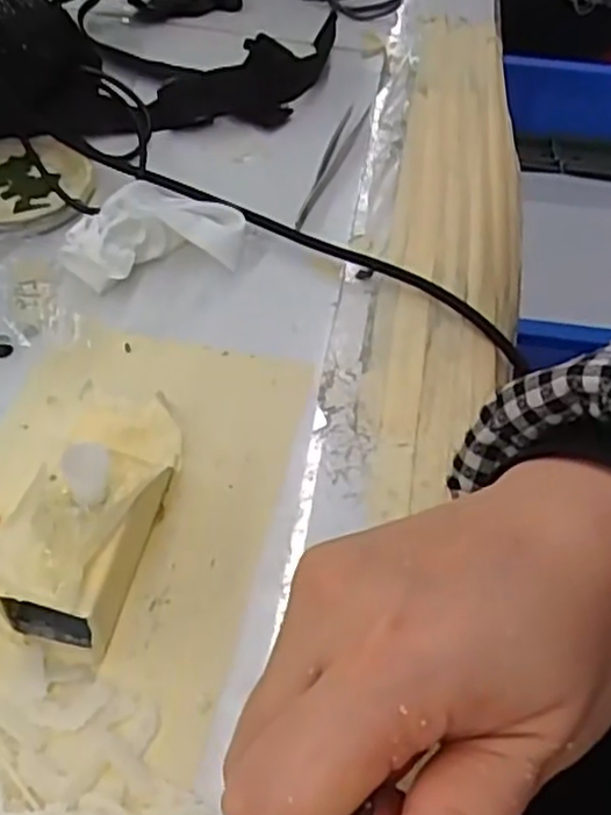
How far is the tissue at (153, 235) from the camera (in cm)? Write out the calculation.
Edges: (58, 255), (246, 221)
Actual span parallel to the image plane: about 8.9 cm
Span in pixels = sqrt((246 - 58)^2 + (255 - 221)^2) = 191 px
Focal length: about 800 px
Distance = focal length * actual span / span in pixels = 800 * 8.9 / 191 = 37.3 cm
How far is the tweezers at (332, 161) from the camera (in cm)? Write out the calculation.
Edges: (352, 109), (295, 225)
Actual span parallel to the image plane: about 7.1 cm
Span in pixels = sqrt((352 - 295)^2 + (225 - 109)^2) = 129 px
Distance = focal length * actual span / span in pixels = 800 * 7.1 / 129 = 44.0 cm
